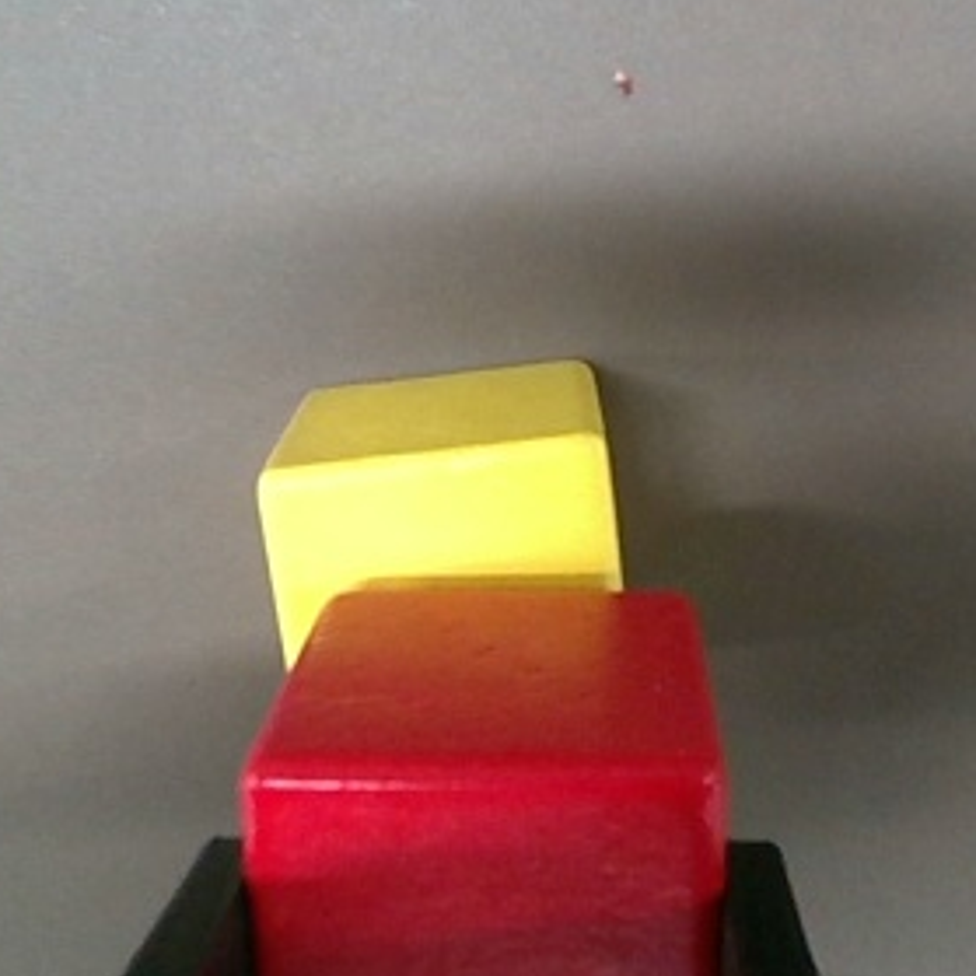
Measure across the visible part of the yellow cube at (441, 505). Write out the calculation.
Physical span ≈ 5.0 cm
Edge pixels: (264, 533), (613, 478)
Span in the image = √((613 − 264)² + (533 − 478)²) = 353 px
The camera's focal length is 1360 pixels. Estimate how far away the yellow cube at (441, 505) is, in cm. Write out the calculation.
Distance from the camera = focal length × physical span ÷ span in the image = 1360 × 5.0 ÷ 353 = 19.3 cm
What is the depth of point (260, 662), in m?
0.245
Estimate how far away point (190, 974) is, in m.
0.127
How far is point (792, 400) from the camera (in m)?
0.237
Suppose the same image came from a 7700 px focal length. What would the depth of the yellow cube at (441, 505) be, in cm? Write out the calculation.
Distance from the camera = focal length × physical span ÷ span in the image = 7700 × 5.0 ÷ 353 = 109.1 cm
